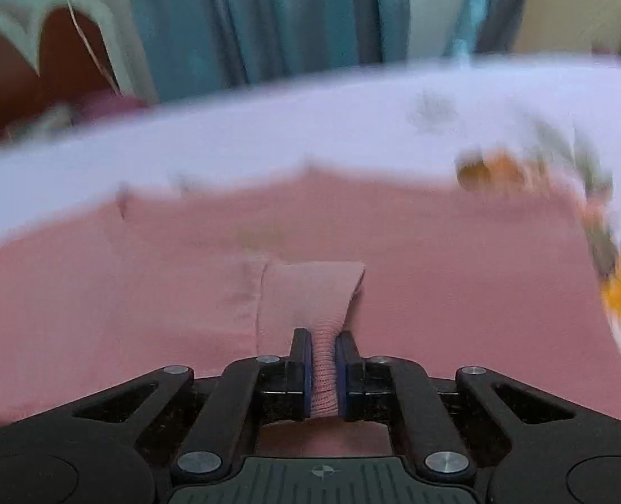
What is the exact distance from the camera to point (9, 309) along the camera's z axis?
0.875 ft

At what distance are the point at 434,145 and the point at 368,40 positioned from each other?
92.8 cm

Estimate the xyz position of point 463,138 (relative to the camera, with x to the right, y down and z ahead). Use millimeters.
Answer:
(130, -96, 331)

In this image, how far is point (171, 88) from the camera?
4.121ft

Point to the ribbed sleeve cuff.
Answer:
(318, 295)

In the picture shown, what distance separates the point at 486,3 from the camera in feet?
3.133

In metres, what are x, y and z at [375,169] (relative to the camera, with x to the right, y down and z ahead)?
(0.050, -0.064, 0.319)

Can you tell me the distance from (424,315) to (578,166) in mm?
202

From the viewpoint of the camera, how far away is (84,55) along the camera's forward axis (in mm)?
1200

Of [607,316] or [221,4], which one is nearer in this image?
[607,316]

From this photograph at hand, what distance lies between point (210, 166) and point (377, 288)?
0.687 ft

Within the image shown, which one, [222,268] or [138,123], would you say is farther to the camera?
[138,123]

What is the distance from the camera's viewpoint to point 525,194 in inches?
10.55

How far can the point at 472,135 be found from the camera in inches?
13.09

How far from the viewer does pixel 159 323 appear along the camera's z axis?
0.235 m

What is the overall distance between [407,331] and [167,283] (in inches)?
5.96

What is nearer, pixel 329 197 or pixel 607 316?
pixel 607 316

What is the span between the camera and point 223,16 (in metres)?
1.097
